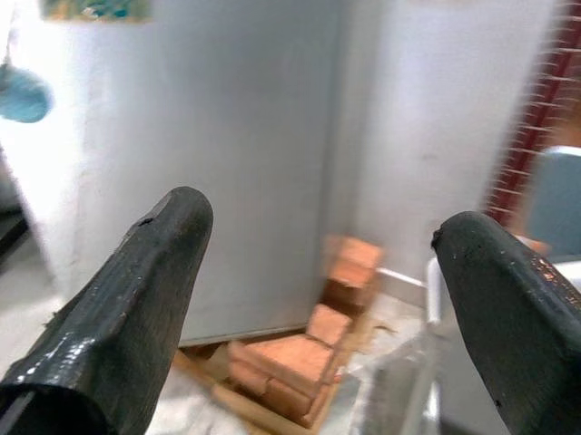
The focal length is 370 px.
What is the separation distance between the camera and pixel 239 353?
30.48 inches

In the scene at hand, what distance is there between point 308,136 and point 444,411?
1.249ft

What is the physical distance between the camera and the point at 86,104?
18.78 inches

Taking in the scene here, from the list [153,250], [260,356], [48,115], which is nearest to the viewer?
[153,250]

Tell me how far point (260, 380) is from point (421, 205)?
56.9cm

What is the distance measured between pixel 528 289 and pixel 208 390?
0.930 metres

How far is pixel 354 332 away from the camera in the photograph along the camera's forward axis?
945 mm

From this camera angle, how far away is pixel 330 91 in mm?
474

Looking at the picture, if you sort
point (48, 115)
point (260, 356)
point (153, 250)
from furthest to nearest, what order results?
1. point (260, 356)
2. point (48, 115)
3. point (153, 250)

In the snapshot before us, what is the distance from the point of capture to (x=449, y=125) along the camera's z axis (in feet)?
2.746

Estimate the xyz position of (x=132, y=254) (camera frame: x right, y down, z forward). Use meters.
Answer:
(-0.030, 0.008, 0.070)

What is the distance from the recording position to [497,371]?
0.075 meters

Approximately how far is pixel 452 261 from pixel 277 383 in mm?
745

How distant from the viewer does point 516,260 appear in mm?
74

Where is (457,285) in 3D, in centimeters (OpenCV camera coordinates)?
(4.2, 1.8, 9.3)

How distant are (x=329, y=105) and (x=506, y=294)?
0.441 m

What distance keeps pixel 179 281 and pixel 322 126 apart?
447mm

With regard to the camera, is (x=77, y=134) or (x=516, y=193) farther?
(x=516, y=193)

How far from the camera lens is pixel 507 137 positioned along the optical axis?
0.804m

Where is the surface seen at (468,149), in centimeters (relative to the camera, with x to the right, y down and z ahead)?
(40.9, -14.4, 84.3)

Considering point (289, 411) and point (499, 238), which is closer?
point (499, 238)

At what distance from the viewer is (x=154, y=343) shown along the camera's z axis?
0.069m

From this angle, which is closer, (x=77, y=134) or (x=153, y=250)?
(x=153, y=250)
